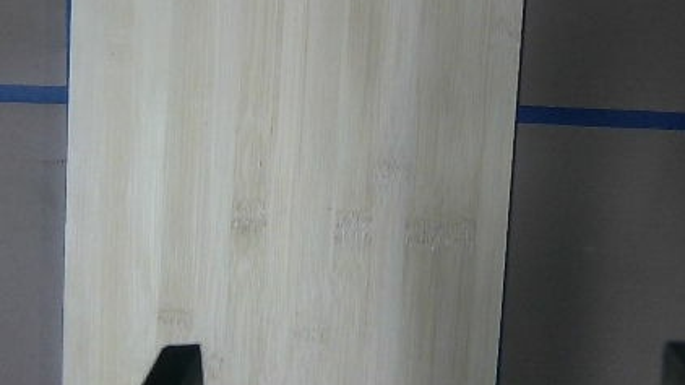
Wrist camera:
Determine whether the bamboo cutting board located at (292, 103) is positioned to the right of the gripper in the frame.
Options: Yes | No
No
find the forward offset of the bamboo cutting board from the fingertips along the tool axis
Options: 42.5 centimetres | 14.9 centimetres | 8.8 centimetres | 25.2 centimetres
25.2 centimetres
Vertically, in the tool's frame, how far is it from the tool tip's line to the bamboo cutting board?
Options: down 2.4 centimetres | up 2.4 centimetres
up 2.4 centimetres
